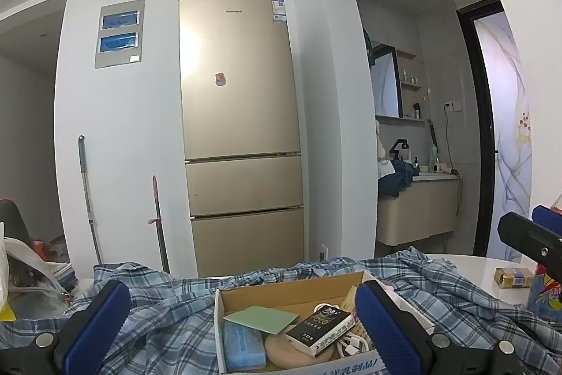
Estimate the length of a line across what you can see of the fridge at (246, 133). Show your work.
Physical size ≈ 51.0 cm
Edges: (184, 138), (298, 130)
Apparent size = √((298 - 184)² + (138 - 130)²) = 114 px
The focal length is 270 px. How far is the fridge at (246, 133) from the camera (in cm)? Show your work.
Depth = focal length × physical size / apparent size = 270 × 51.0 / 114 = 120.8 cm
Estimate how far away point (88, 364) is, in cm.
6.5
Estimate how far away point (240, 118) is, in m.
1.14
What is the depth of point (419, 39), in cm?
173.0
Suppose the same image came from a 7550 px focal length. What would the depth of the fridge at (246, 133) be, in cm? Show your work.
Depth = focal length × physical size / apparent size = 7550 × 51.0 / 114 = 3377.6 cm
